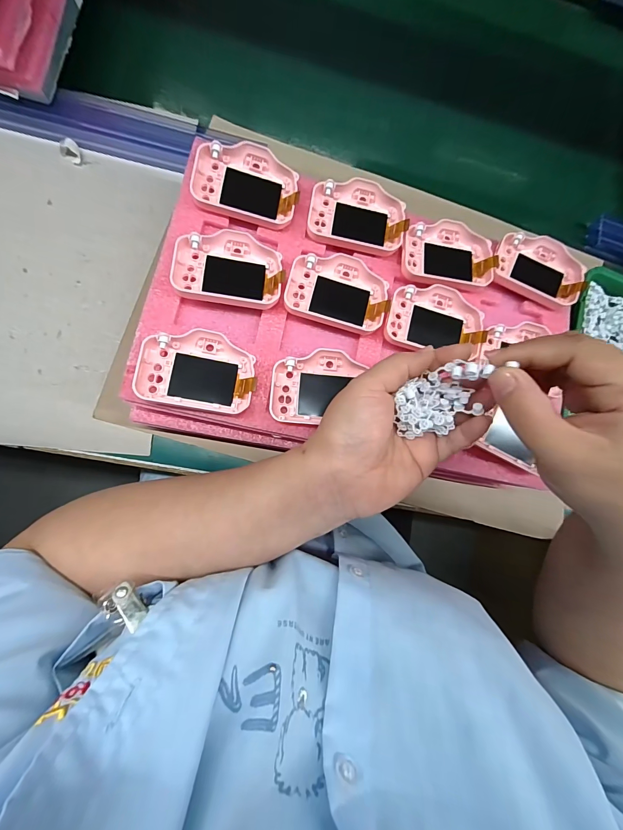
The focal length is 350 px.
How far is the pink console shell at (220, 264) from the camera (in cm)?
28.0
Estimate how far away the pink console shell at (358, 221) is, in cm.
30.5
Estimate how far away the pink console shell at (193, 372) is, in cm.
26.5
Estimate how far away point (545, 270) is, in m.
0.317
